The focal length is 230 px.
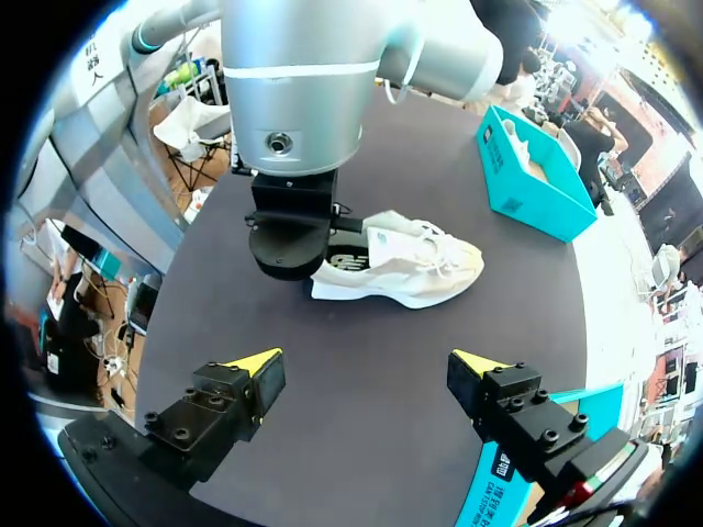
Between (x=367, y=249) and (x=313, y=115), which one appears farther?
(x=367, y=249)

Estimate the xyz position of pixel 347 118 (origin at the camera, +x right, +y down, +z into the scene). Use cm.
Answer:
(-1.2, -9.5, 12.1)

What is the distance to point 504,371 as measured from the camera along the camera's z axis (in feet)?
0.236

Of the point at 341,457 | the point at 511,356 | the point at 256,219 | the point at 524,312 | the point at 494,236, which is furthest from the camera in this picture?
the point at 494,236

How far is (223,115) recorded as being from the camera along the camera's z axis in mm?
1144

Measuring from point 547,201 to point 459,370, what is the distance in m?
0.516

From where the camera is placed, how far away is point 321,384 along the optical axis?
0.990ft

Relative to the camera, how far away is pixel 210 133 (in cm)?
107.3

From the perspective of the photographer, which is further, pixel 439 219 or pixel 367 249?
pixel 439 219

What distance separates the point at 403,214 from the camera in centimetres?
43.9

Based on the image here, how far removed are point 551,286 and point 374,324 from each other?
0.433 meters

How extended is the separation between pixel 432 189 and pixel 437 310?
273 millimetres

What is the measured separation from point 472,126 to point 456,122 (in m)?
0.069

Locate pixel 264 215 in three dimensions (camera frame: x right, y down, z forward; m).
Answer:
(-0.091, -0.048, 0.185)

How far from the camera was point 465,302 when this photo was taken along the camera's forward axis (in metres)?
0.378

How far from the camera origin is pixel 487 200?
0.494 metres

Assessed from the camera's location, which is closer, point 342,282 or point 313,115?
point 313,115

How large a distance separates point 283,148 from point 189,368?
374 mm

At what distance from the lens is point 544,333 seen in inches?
14.48

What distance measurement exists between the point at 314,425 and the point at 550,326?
1.628ft

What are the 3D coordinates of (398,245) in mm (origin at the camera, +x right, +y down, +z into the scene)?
(41, -33, 309)

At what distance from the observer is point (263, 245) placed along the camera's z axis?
177mm

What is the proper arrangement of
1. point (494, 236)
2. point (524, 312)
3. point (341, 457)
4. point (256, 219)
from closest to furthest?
1. point (256, 219)
2. point (341, 457)
3. point (524, 312)
4. point (494, 236)
